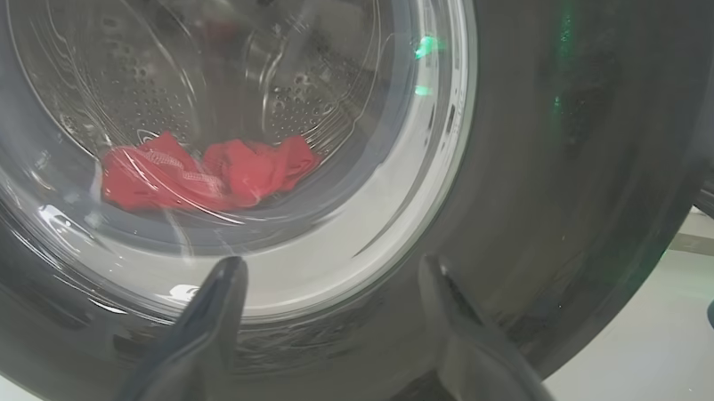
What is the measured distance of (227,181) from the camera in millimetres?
383

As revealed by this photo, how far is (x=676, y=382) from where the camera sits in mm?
880

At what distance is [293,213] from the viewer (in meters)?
0.364

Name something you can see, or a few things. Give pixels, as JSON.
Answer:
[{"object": "glass", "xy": [208, 171]}]

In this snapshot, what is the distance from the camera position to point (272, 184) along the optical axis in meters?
0.388

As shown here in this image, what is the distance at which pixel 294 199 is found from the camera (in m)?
0.379
